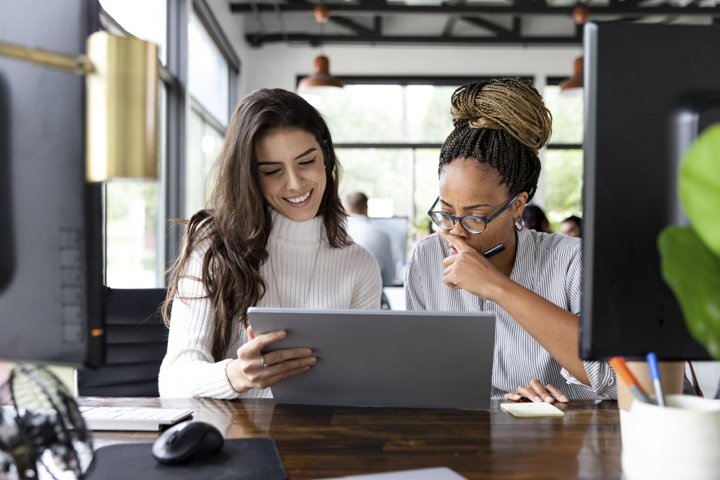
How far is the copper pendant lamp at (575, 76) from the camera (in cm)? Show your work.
Edge pixels: (577, 56), (577, 89)
Real span across the view: about 27.8 cm
Span in pixels = 89 - 56 = 33 px
Focal length: about 650 px
Distance from the camera = focal length * real span / span in pixels = 650 * 27.8 / 33 = 547.6 cm
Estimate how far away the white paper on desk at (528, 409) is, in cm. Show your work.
Edge pixels: (501, 409), (561, 410)
Real span across the view: about 10.6 cm
Span in pixels = sqrt((561 - 501)^2 + (410 - 409)^2) = 60 px
Distance from the camera = focal length * real span / span in pixels = 650 * 10.6 / 60 = 114.8 cm
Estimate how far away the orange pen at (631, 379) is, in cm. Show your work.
Edge pixels: (613, 357), (645, 403)
Real span across the view: about 6.3 cm
Span in pixels = sqrt((645 - 613)^2 + (403 - 357)^2) = 56 px
Distance from the camera = focal length * real span / span in pixels = 650 * 6.3 / 56 = 73.1 cm
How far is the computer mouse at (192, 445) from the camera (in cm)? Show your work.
Edge pixels: (151, 452), (222, 435)
Real span across the view: about 9.6 cm
Span in pixels = sqrt((222 - 151)^2 + (452 - 435)^2) = 73 px
Distance from the camera = focal length * real span / span in pixels = 650 * 9.6 / 73 = 85.5 cm
